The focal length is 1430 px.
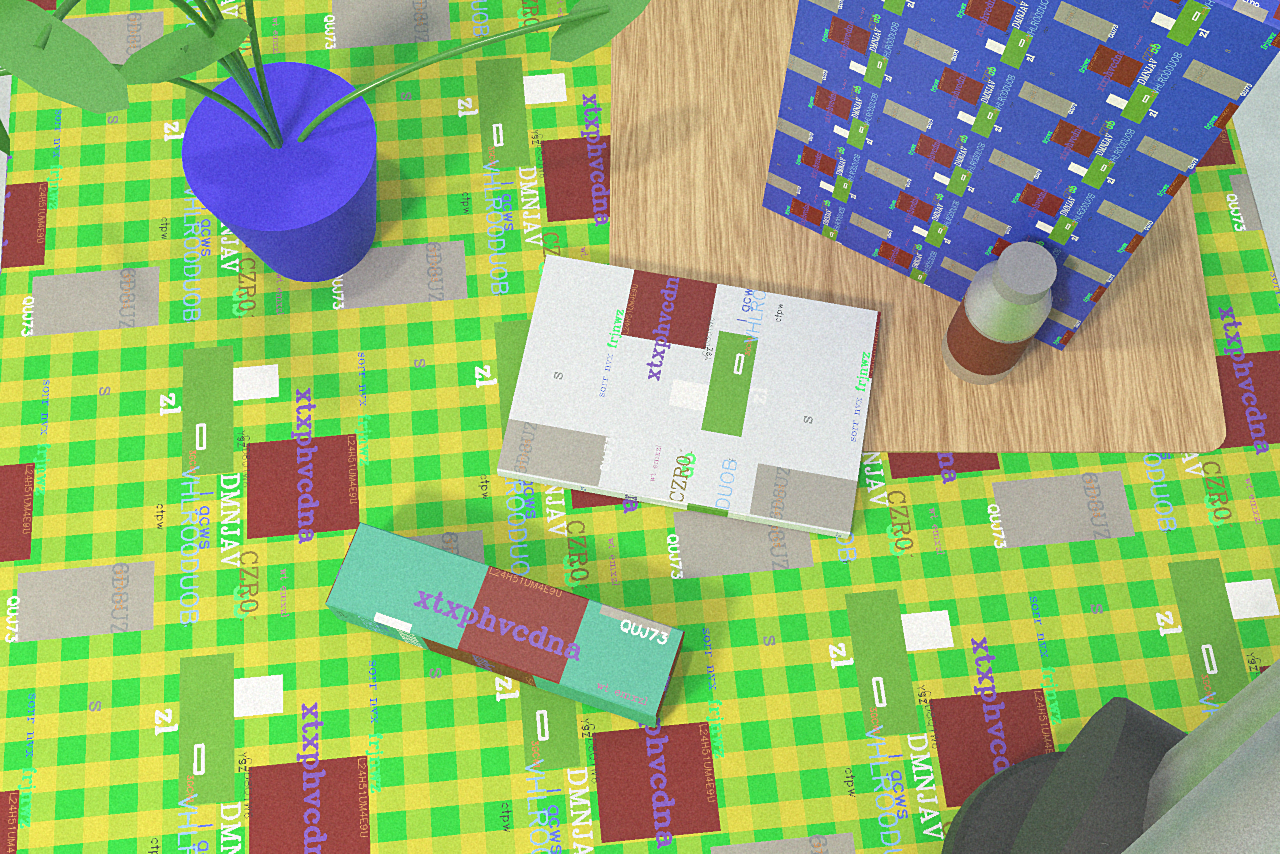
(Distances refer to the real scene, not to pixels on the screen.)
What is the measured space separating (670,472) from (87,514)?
0.326 metres

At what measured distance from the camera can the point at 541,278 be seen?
837mm

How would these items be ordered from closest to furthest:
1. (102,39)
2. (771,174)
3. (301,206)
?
(301,206) → (771,174) → (102,39)

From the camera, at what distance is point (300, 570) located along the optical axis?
789mm

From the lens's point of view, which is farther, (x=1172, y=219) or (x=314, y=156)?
(x=1172, y=219)

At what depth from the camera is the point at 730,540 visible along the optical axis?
797 mm

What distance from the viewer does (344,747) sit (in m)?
0.757

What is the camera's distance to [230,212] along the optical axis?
2.489ft

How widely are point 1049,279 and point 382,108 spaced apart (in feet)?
1.377

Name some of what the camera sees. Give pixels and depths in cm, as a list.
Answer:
- book (693, 396): 81.2 cm

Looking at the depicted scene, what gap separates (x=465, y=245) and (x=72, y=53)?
0.348 m

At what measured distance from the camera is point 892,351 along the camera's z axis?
83.4 centimetres

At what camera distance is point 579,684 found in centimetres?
73.1

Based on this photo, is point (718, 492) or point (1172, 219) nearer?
point (718, 492)

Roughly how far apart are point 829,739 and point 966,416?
7.93 inches

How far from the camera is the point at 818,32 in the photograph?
0.691 m

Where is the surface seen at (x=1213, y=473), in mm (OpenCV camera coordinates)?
(325, 26, 812)

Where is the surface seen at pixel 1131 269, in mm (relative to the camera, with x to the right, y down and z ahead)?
(293, -94, 853)
